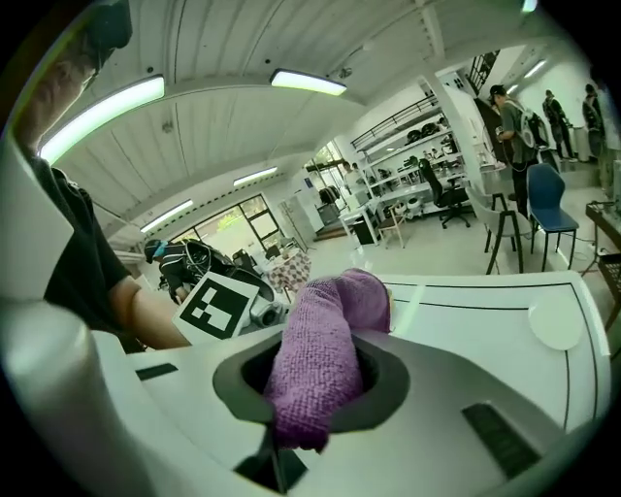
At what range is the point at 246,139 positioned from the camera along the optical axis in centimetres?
256.0

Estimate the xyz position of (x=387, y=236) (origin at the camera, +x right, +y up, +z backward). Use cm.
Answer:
(177.5, 32.5, -314.8)

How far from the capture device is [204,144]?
196.7 cm

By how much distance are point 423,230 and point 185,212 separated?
21.941 ft

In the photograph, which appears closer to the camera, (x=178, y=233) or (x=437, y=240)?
(x=437, y=240)

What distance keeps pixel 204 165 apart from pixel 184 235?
315.3 centimetres

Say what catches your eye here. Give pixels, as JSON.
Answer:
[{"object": "purple towelling cloth", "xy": [319, 359]}]

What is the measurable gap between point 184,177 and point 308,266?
10.931 ft

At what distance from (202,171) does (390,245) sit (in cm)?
449.6

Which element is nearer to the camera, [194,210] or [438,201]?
[438,201]

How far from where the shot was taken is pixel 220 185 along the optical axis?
381.9cm

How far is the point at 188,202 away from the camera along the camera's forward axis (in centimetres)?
279.3

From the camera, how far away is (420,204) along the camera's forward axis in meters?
2.924

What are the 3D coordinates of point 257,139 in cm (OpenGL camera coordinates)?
(-120.6, 252.9, -275.7)

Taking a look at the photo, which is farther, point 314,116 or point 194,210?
point 194,210

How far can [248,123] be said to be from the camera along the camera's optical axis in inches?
83.56

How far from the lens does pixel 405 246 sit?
245.0 centimetres

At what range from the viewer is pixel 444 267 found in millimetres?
1509
